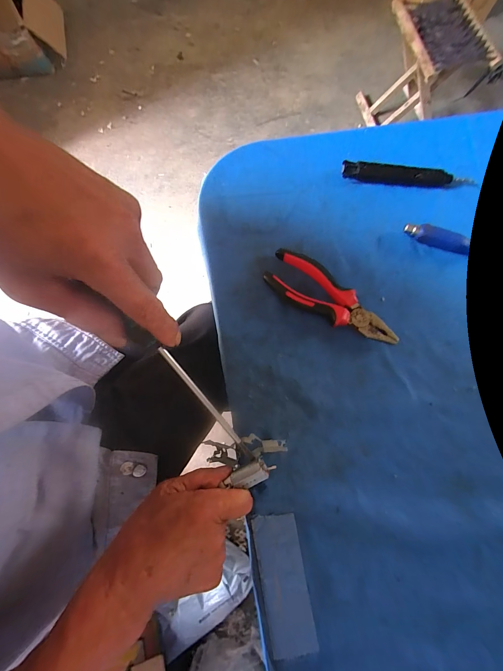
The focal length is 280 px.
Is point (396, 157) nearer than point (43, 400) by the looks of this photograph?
No

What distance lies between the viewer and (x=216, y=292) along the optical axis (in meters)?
0.325

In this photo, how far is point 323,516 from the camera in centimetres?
27.0

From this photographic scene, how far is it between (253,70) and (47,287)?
4.916ft

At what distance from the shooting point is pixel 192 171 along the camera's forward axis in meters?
1.089

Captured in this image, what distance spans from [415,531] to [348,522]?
6.3cm

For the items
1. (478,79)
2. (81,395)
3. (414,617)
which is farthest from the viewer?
(478,79)

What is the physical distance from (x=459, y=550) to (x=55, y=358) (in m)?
0.498

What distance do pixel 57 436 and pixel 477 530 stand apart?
1.402ft

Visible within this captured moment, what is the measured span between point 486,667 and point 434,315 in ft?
1.073

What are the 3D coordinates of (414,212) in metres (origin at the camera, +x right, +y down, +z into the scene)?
(0.202, -0.152, 0.347)

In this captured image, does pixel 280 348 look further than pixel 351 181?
No

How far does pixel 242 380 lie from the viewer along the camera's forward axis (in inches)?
11.91

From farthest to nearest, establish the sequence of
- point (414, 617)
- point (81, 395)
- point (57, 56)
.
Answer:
1. point (57, 56)
2. point (81, 395)
3. point (414, 617)

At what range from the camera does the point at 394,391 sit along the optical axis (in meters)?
0.304

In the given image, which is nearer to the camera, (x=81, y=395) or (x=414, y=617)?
(x=414, y=617)

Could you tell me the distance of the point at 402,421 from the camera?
0.297 meters

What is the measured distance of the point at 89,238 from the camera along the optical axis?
14.3 centimetres

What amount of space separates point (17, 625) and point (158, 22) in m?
2.023

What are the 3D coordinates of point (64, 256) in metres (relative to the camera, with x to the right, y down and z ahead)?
(-0.094, -0.040, 0.142)

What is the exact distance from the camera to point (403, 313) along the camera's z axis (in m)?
0.326

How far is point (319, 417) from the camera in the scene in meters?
0.294

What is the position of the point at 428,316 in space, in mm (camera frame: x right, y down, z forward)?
(208, -22, 328)
